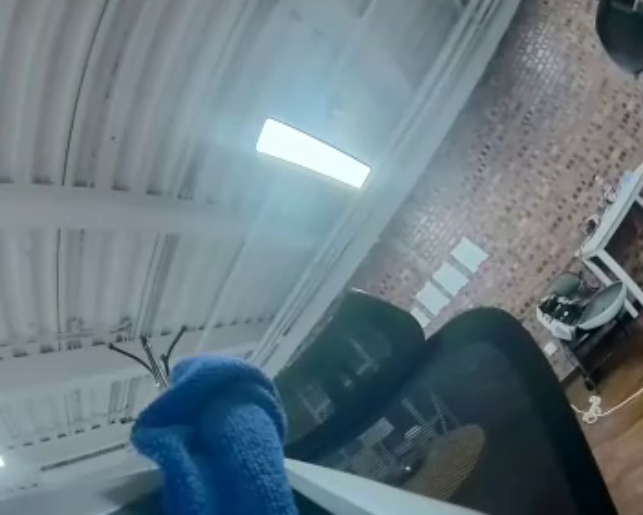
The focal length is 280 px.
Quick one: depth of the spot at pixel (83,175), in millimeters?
1347mm
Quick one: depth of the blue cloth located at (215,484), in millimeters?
56mm
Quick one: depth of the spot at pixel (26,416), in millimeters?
1627mm
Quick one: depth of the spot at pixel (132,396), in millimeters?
2812mm
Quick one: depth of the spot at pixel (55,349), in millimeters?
1682mm
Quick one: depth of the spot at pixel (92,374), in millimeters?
1797mm
